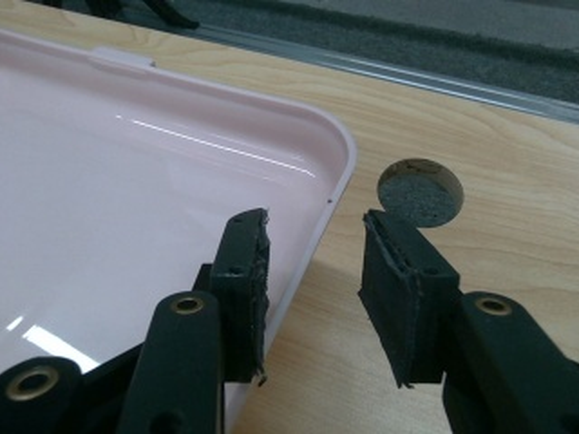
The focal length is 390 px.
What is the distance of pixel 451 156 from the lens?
24.6cm

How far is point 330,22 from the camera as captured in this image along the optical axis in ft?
4.134

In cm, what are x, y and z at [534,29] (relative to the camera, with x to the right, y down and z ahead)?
(71.1, -54.4, 114.6)

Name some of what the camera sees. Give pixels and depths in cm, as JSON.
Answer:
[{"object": "pink lid", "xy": [80, 181], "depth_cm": 17.0}]

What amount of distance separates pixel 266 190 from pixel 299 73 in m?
0.171

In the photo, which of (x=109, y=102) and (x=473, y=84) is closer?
(x=109, y=102)

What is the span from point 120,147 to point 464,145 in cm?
20.1

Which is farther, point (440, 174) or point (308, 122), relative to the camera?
point (440, 174)

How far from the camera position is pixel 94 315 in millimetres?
141

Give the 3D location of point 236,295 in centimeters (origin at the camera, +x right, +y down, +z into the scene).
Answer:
(-1.0, 1.5, 7.3)

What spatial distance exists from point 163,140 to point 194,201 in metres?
0.034

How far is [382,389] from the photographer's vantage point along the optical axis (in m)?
0.182

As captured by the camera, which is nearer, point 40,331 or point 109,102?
point 40,331

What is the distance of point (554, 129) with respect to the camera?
25.0cm

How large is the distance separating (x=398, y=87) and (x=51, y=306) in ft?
0.816

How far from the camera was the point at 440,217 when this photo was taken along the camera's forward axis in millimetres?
226

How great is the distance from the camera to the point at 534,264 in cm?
20.7

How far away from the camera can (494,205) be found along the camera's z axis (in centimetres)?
22.7
